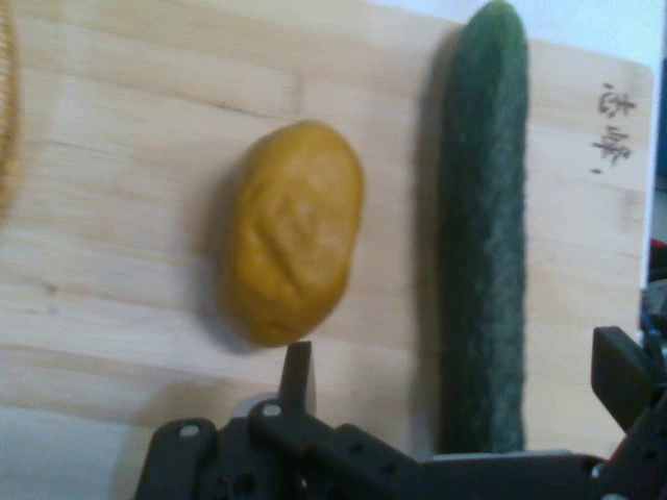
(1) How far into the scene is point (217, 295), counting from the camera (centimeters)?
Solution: 27.2
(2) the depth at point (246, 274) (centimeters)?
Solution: 22.6
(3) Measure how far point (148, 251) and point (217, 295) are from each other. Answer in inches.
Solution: 1.4
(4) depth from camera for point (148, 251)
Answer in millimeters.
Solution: 271
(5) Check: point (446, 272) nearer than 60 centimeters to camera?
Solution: Yep
